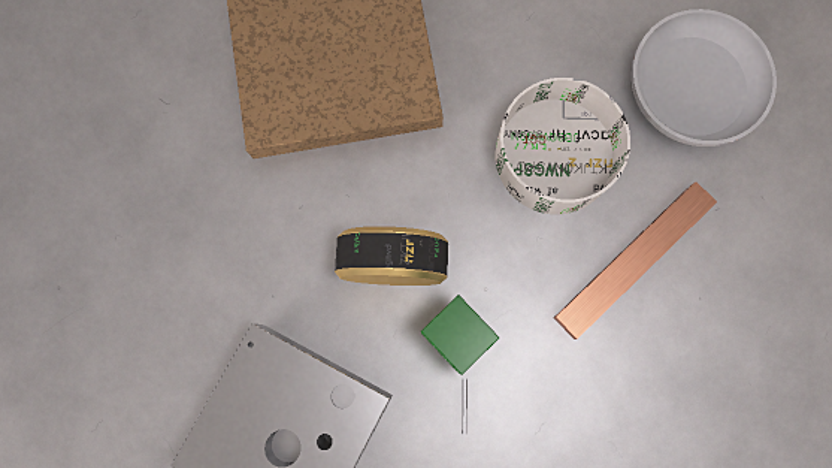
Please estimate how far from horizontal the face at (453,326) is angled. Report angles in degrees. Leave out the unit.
0
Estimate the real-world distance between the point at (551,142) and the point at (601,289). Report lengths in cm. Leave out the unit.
12.8
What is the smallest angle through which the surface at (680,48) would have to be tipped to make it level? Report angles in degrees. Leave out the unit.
0
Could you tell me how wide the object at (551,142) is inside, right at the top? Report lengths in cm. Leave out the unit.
9.7
